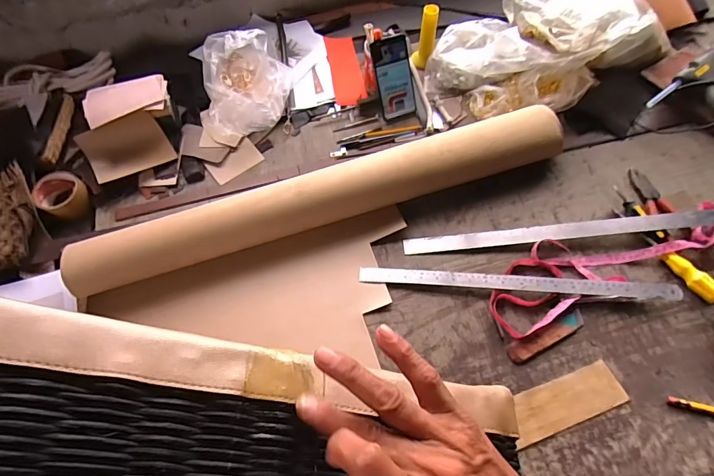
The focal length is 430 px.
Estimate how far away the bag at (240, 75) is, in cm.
89.9
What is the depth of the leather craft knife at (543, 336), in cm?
64.2
